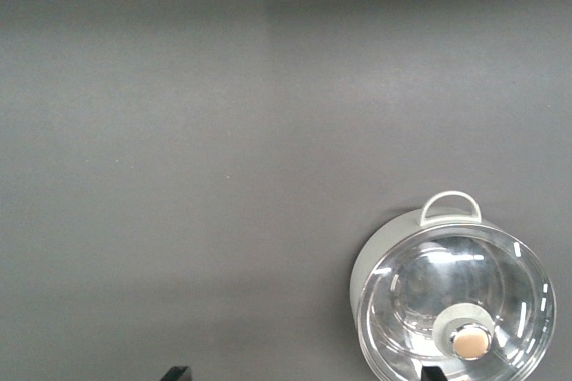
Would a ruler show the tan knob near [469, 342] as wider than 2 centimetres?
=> yes
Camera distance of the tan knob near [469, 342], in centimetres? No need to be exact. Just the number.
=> 42
